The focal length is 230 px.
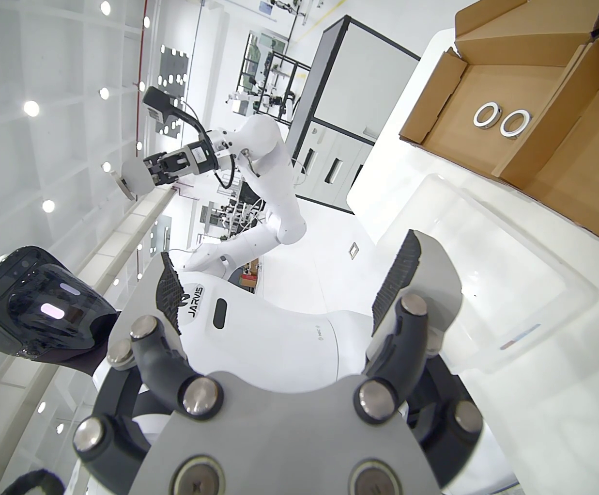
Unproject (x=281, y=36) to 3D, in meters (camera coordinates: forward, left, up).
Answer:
(4.223, 0.374, 4.105)

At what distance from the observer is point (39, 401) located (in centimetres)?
300.9

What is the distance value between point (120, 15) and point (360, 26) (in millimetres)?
5284

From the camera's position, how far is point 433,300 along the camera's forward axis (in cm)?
7.9

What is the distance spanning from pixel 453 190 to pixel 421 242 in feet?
1.666

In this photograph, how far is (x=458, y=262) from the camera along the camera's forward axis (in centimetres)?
45.4

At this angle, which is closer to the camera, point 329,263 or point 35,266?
point 35,266

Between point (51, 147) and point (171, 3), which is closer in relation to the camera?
point (51, 147)

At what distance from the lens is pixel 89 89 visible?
3.439 m

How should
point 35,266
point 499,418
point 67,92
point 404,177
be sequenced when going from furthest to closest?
point 67,92, point 404,177, point 35,266, point 499,418

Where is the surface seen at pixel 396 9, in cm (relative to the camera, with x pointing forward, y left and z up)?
(214.0, -98.8, 240.0)

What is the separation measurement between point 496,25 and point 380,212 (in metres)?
0.498

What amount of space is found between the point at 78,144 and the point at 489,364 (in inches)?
217.52

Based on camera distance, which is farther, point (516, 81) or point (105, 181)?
point (105, 181)

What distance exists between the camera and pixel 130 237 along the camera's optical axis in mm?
4700

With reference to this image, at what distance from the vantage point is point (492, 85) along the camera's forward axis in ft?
1.465

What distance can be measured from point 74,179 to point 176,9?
12.180 ft

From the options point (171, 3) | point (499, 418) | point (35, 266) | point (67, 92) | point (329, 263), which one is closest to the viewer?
point (499, 418)

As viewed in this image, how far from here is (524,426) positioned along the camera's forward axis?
30.0 cm

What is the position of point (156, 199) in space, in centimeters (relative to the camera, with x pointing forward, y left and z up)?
(533.1, 342.9, 111.5)

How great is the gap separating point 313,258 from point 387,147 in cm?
244.0

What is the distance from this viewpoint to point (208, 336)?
40.2cm

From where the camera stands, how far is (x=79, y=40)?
115.94 inches
